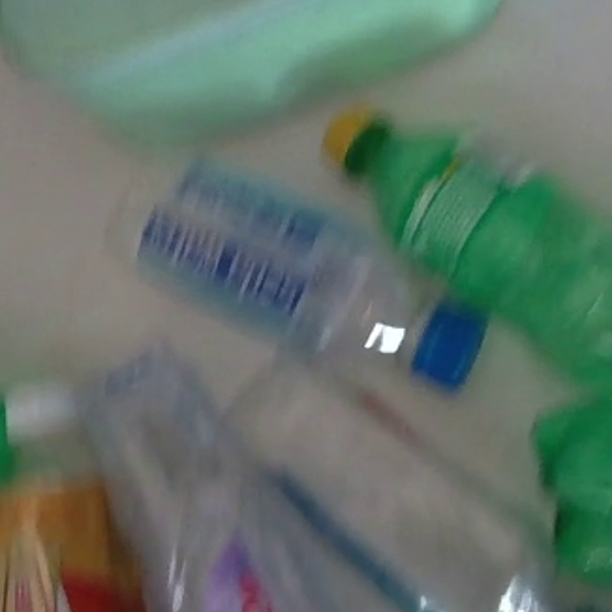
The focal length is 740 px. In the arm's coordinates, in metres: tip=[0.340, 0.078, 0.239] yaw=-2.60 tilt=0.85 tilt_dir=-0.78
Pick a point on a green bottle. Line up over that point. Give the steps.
Green bottle: at (522, 239)
Going straight down, the gripper lands at: (454, 489)
Gap right in the picture ≈ 0.029 m
Gap up in the picture ≈ 0.085 m
Picture right, in the arm's axes = (cos(yaw), sin(yaw)) = (cos(-2.60), sin(-2.60)) = (-0.857, -0.516)
Picture up, in the arm's axes = (-sin(yaw), cos(yaw)) = (0.516, -0.857)
Move = gap right * picture right + gap up * picture up = 0.029 * (-0.857, -0.516) + 0.085 * (0.516, -0.857) = (0.019, -0.088) m
Goal = tip + move = (0.340, 0.078) + (0.019, -0.088) = (0.359, -0.010) m
Length of the move = sqrt(0.019^2 + (-0.088)^2) = 0.090 m
Lined up to begin with (within 0.02 m)? 0.090 >= 0.02, so no
